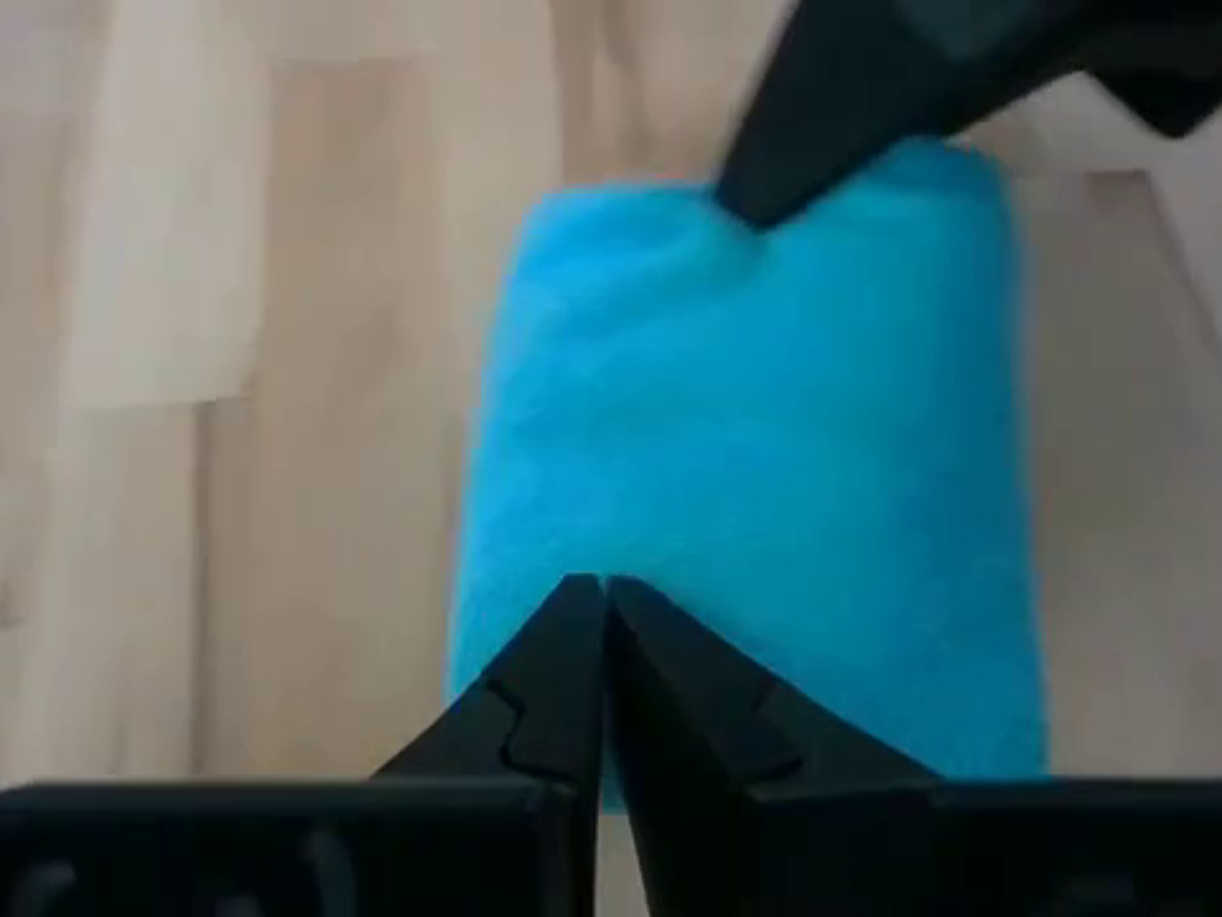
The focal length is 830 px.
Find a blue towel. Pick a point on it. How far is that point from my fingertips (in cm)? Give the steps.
Where the fingertips would meet: at (605, 610), depth: about 11.0 cm
Blue towel: at (744, 447), depth: about 11.3 cm
Forward = object depth - fingertip depth = 11.3 - 11.0 = 0.3 cm
Right of the fingertips: about 2.0 cm
Down from the fingertips: about -2.2 cm
Straight-line distance = sqrt(forward^2 + right^2 + down^2) = sqrt(0.3^2 + 2.0^2 + (-2.2)^2) = 3.0 cm
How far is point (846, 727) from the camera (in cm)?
6.5
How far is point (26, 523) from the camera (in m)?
0.174
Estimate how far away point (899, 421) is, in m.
0.116
